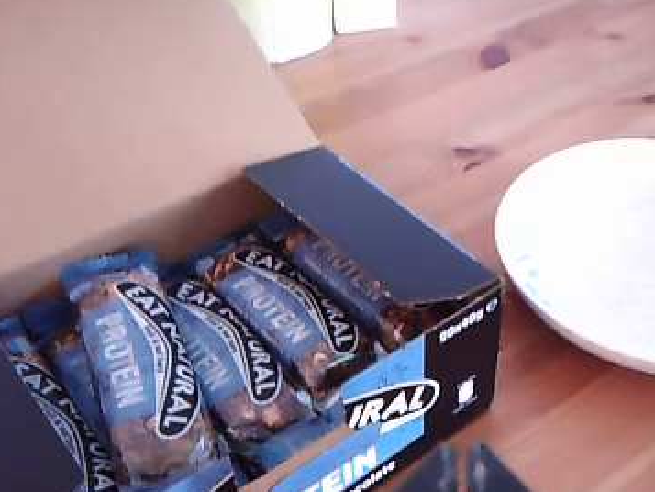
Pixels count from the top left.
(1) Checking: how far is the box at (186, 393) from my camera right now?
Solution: 324 millimetres.
